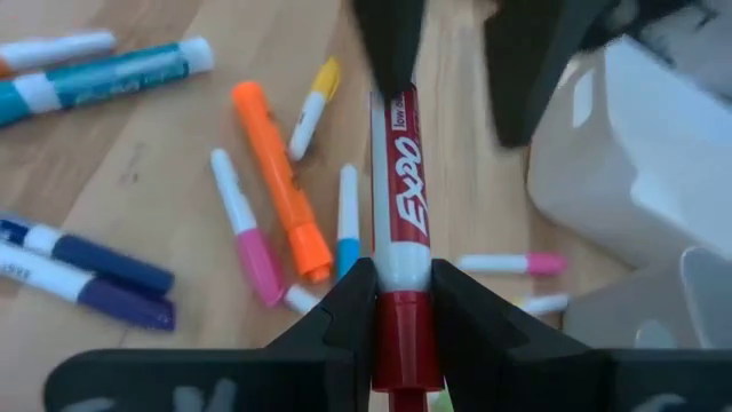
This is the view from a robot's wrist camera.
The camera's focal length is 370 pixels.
### A person facing toward the camera: which side of the blue-capped marker @ x=116, y=267 is the orange marker @ x=311, y=252 on for them, right or left?
left

### Which way could the orange marker @ x=311, y=252 slide in the image and risk hitting the blue-capped marker @ x=116, y=267, right or left?
left

